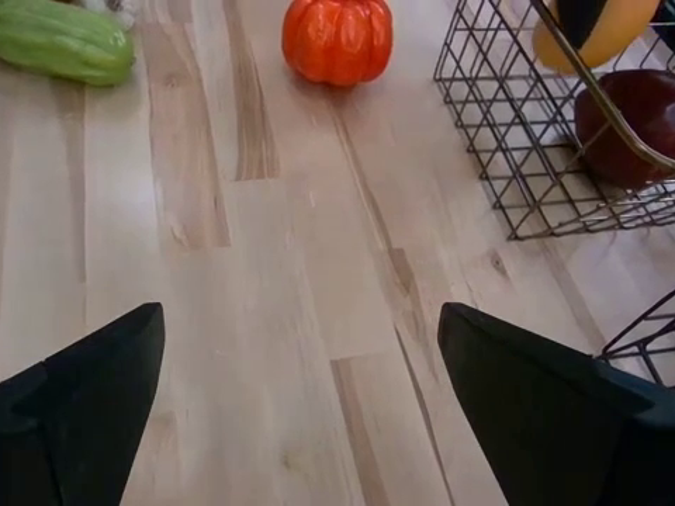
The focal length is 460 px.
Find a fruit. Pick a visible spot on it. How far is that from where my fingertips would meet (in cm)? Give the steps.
Where the fingertips would meet: pixel (315, 328), depth ≈ 10.9 cm
Fruit: pixel (336, 30), depth ≈ 30.9 cm
Forward = object depth − fingertip depth = 30.9 − 10.9 = 20.0 cm
Right of the fingertips ≈ 3.4 cm
Down from the fingertips ≈ -16.7 cm
Total distance = √(forward² + right² + down²) = √(20.0² + 3.4² + (-16.7)²) = 26.3 cm
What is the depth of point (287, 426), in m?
0.24
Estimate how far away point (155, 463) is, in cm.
22.5
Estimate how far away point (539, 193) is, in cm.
33.2
